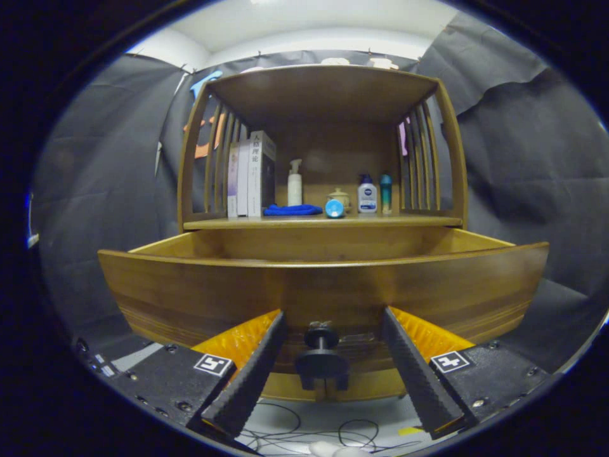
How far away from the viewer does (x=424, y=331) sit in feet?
0.290

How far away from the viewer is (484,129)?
498 mm

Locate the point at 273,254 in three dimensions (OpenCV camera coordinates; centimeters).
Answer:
(-6.5, 5.9, 41.1)

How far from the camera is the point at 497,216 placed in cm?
54.6

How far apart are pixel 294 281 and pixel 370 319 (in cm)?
6.6

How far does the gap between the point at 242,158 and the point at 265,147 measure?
80mm

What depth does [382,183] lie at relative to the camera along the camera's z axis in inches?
23.91

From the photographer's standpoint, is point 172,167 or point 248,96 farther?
point 172,167

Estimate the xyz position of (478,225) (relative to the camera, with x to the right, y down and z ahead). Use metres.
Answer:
(0.778, -0.019, 0.672)

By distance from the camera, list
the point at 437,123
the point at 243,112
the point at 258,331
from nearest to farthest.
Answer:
the point at 258,331 → the point at 243,112 → the point at 437,123

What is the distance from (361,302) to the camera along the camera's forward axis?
130 mm

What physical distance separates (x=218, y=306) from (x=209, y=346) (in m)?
0.060

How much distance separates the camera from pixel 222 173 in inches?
19.79

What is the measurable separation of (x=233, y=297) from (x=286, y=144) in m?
0.640

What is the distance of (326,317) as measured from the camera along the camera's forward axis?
0.439ft

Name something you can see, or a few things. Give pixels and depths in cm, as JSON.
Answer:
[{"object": "pulled-out brown wooden drawer", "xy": [207, 286], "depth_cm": 13.9}]

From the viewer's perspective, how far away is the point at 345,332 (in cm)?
13.4

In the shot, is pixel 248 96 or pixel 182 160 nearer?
pixel 182 160
